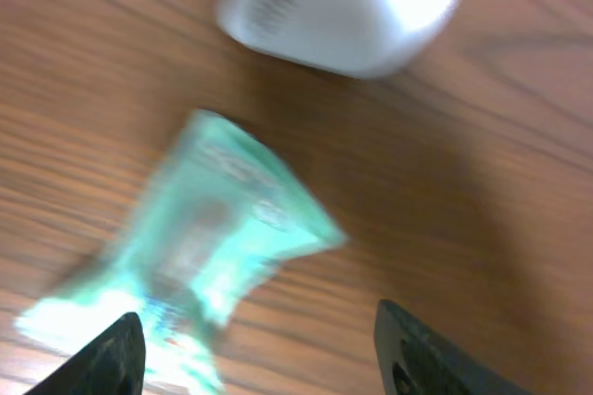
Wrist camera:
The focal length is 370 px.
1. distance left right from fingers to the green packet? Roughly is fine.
1 centimetre to the left.
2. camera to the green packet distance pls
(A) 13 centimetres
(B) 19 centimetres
(B) 19 centimetres
